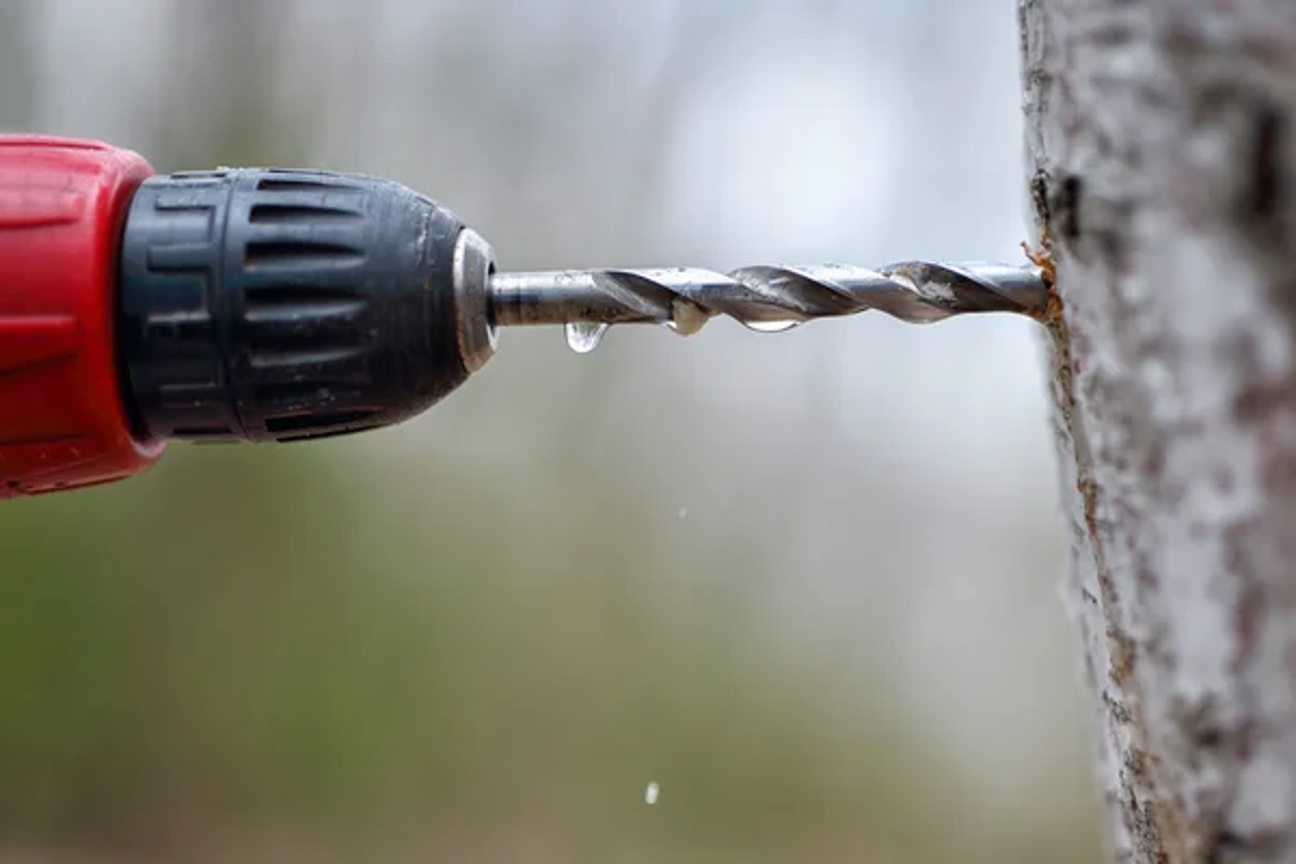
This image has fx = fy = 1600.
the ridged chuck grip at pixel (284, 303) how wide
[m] 0.039 m
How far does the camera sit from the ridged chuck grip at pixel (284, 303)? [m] 0.235 m
